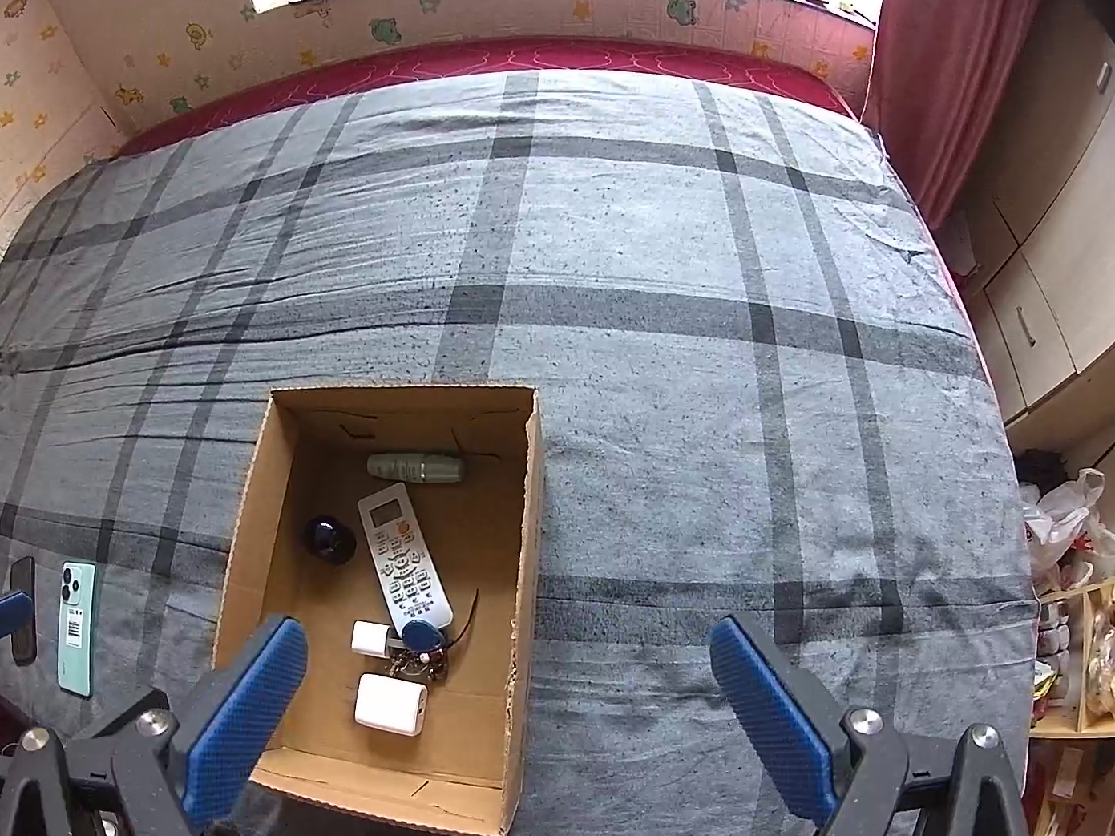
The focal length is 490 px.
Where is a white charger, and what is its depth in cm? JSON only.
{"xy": [389, 704], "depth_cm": 34.6}
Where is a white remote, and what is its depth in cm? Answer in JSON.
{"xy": [407, 575], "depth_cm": 39.0}
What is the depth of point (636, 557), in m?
0.399
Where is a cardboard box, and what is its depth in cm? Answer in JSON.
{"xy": [451, 777], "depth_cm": 34.6}
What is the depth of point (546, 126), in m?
0.603
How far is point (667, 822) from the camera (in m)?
0.312
